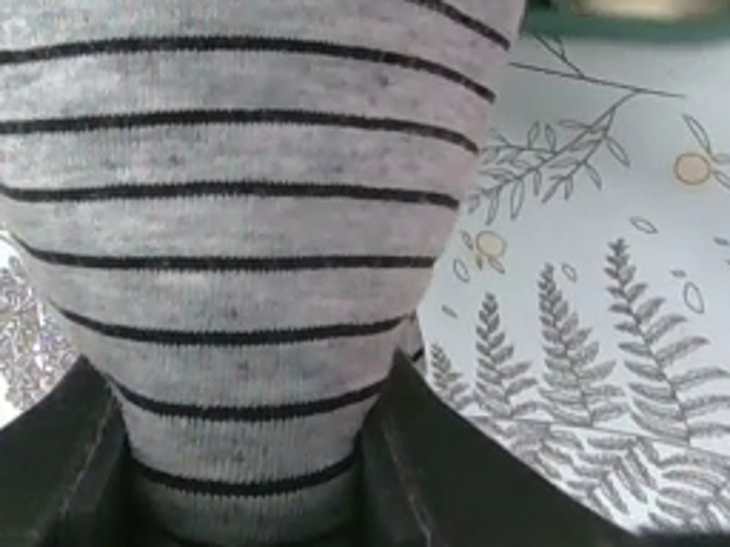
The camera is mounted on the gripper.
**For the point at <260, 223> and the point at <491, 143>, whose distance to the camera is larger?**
The point at <491, 143>.

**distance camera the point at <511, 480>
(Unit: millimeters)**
91 mm.

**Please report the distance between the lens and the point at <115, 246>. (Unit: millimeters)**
93 mm.

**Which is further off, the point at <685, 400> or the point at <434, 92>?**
The point at <685, 400>.

